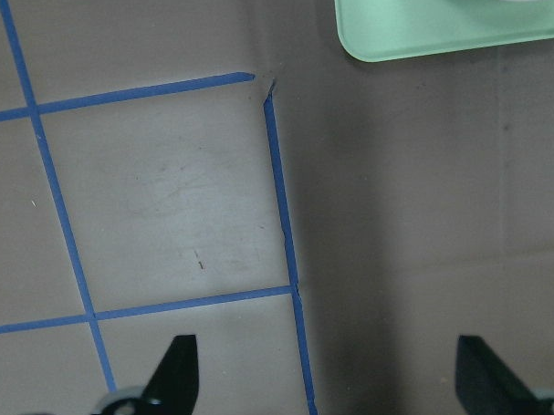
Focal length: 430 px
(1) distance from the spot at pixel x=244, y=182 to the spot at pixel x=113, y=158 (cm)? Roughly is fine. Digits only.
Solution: 14
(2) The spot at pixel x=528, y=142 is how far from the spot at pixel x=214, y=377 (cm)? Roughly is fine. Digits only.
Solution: 45
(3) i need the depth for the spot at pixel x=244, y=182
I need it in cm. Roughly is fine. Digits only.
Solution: 46
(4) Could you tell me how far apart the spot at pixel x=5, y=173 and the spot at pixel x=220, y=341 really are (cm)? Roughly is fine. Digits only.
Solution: 30
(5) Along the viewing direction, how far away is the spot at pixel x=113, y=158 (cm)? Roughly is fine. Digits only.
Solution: 46
